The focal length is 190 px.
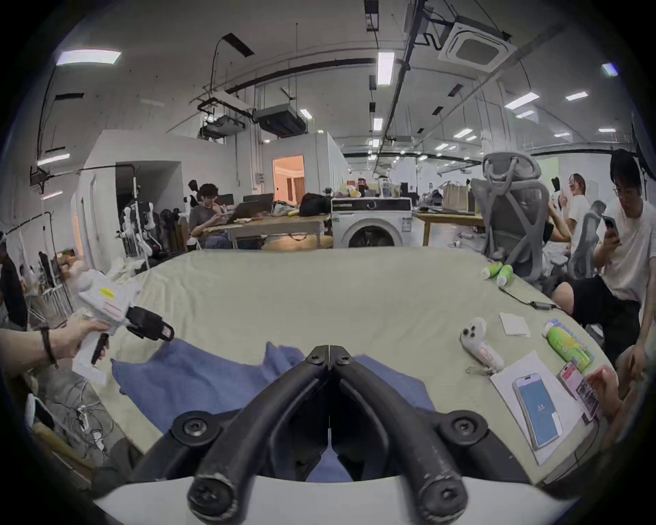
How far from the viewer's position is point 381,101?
5.760m

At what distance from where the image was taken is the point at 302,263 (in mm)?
902

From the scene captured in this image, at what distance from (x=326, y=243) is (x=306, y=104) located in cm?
762.6

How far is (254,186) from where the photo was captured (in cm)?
570.9

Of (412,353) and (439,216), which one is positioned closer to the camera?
(412,353)

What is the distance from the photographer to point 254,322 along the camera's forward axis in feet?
1.493

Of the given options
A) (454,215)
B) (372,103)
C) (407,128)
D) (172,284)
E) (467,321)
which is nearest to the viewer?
(467,321)

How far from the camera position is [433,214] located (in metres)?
1.239

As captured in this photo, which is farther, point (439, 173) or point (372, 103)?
point (439, 173)

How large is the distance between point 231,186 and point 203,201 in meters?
4.232

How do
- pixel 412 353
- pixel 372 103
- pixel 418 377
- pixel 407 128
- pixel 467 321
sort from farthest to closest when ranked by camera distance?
1. pixel 407 128
2. pixel 372 103
3. pixel 467 321
4. pixel 412 353
5. pixel 418 377

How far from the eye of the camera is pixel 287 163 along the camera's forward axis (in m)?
5.960

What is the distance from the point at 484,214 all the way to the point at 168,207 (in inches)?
244.09

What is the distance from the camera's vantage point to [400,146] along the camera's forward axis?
22.896 ft

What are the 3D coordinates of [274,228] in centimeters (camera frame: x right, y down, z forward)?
(-38.8, -24.9, 135.8)

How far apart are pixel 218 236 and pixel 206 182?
4195 mm

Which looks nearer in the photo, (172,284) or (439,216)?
(172,284)

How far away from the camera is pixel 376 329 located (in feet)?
1.357

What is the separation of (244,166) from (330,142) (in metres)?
2.980

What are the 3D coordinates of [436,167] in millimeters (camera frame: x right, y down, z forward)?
(4542, -3981, 6680)

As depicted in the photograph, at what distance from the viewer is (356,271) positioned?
761mm

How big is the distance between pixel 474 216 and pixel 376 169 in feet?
23.681

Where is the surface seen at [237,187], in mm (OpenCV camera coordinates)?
(-2960, -2465, 5612)
